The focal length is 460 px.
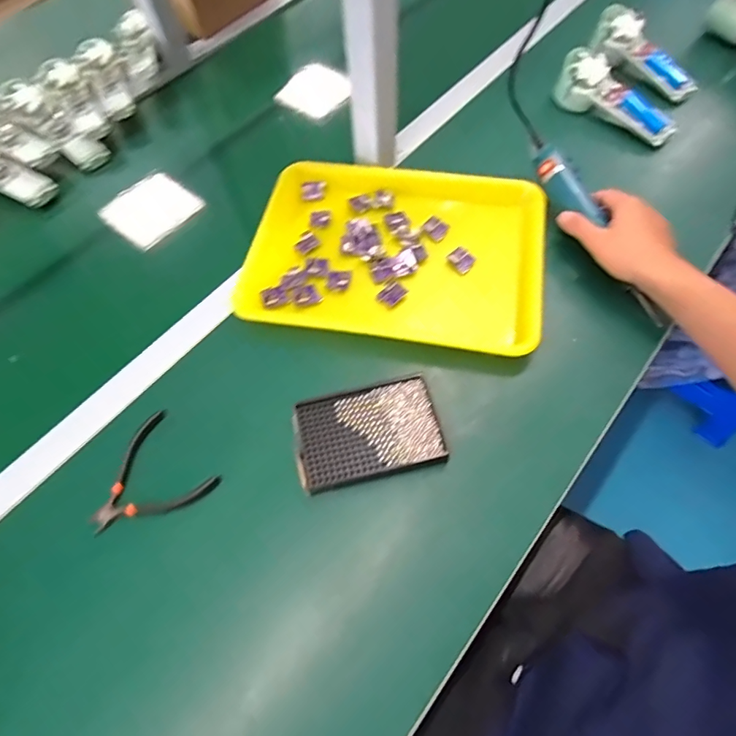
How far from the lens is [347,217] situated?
57.7 cm

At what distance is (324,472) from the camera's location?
429 millimetres

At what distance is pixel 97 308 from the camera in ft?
3.529

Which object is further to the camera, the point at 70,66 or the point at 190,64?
the point at 190,64

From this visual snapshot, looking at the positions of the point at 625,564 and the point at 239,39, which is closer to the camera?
the point at 625,564

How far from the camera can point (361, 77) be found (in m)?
0.513

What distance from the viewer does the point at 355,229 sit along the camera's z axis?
21.76 inches

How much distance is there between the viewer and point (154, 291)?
109.1 centimetres

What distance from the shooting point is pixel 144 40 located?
28.82 inches

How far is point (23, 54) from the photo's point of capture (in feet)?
2.693

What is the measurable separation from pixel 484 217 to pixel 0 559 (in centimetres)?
62.2

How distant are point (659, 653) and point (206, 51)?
3.302 ft

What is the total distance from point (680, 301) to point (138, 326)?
1097 millimetres

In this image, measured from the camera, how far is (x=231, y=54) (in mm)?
829

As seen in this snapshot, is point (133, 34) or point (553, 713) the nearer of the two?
point (553, 713)

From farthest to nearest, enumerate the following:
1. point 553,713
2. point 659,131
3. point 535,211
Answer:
point 659,131
point 535,211
point 553,713

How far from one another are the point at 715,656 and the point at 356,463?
29.7cm

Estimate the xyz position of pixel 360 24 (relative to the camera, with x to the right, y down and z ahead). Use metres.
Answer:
(-0.008, -0.347, 0.462)

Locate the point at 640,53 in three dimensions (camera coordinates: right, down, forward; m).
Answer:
(0.390, -0.450, 0.656)

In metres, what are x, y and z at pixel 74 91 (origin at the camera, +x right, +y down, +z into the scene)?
(-0.442, -0.416, 0.690)

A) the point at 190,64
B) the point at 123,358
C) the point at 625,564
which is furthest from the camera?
the point at 123,358

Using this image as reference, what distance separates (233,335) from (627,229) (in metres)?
0.449

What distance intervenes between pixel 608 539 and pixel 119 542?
53.8cm
